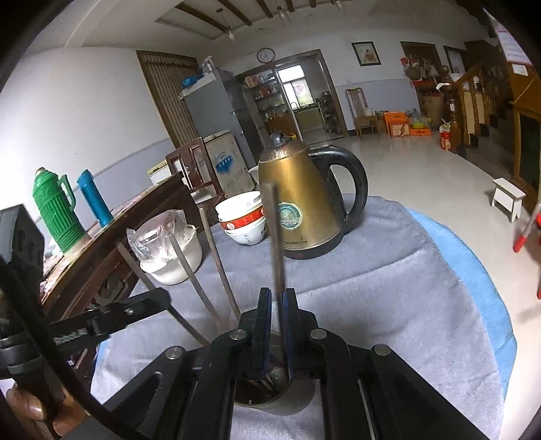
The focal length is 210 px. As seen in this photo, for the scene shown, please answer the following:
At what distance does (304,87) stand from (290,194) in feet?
15.001

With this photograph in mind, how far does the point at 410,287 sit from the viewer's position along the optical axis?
0.261 m

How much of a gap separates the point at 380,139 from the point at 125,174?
12.528 ft

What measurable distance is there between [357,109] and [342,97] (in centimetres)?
39.2

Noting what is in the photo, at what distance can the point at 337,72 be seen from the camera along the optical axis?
9.961 feet

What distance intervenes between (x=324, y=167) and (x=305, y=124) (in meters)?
4.594

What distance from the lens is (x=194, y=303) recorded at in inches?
15.96

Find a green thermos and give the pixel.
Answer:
(55, 210)

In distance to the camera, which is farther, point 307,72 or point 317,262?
point 307,72

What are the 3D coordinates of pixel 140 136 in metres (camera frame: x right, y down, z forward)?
(-1.385, -1.059, 1.646)

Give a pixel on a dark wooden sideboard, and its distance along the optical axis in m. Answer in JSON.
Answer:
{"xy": [111, 250], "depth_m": 0.508}

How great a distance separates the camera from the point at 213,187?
1510mm

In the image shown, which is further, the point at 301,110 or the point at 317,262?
the point at 301,110

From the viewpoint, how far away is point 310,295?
0.328m

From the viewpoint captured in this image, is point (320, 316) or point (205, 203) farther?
point (205, 203)

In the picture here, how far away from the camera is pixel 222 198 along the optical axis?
1520 millimetres

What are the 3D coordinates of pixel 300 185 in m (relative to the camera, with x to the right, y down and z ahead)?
(0.045, -0.087, 0.335)

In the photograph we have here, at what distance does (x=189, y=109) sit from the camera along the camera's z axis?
236.0 centimetres

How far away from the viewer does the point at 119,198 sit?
4.657ft
